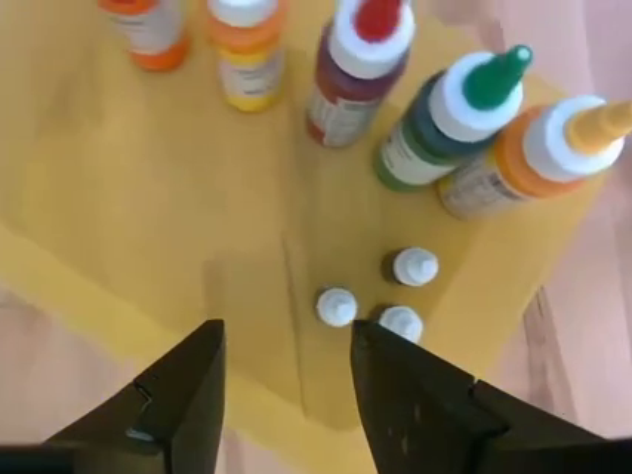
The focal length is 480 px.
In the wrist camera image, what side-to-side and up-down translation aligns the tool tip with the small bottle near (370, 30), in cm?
3.0 right, 7.3 up

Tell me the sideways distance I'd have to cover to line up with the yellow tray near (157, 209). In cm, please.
6.2 left

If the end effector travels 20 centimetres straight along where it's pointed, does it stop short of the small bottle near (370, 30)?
no

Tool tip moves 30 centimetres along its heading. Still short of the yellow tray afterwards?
no

